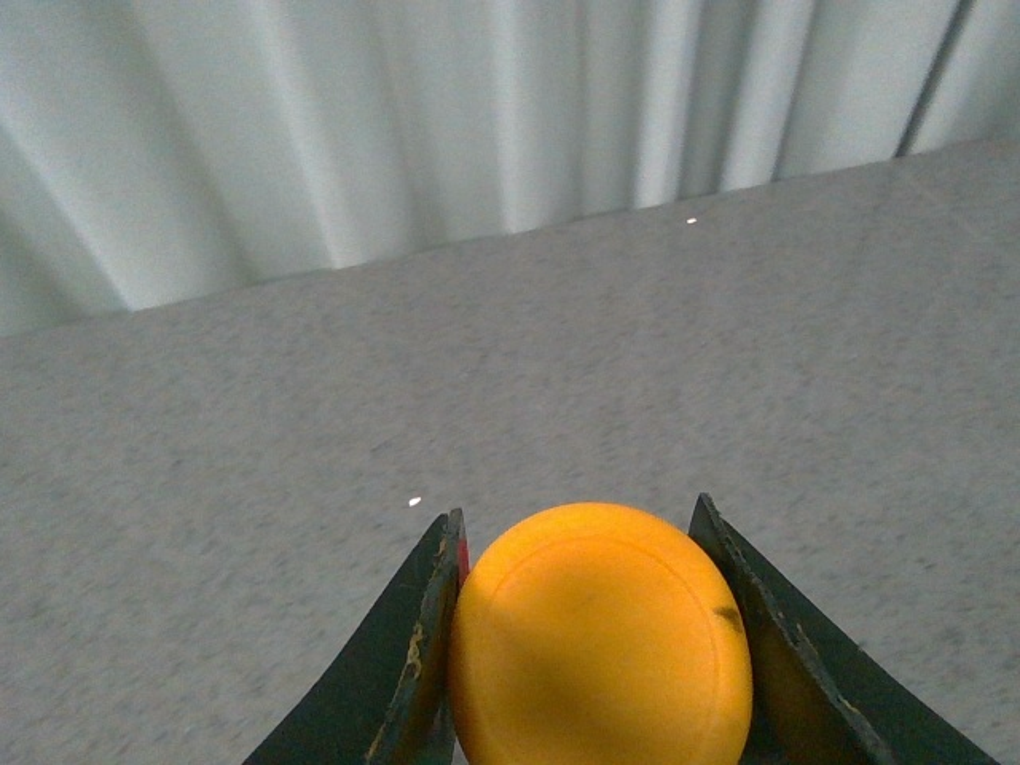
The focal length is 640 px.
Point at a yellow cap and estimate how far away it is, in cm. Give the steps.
Pixel: (600, 644)
Endpoints: (453, 634), (743, 634)
Size in the image = 743 - 453 = 290 px
Physical size ≈ 3.6 cm
Distance from the camera = focal length · physical size / size in the image = 640 · 3.6 / 290 = 7.9 cm
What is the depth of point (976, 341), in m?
0.413
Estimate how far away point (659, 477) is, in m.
0.361
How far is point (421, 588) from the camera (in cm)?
7.8
